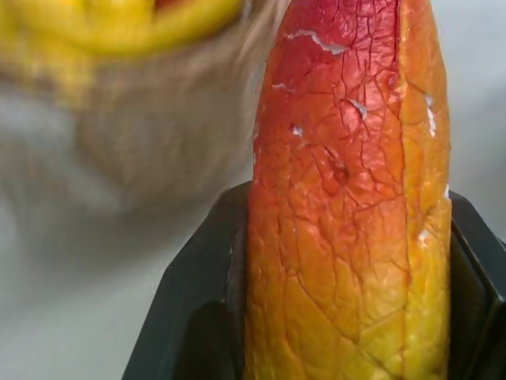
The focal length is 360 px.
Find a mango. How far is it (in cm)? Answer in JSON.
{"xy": [347, 200], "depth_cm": 5.9}
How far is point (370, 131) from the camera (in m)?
0.060
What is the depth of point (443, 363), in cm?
5.9
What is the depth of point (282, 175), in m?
0.063
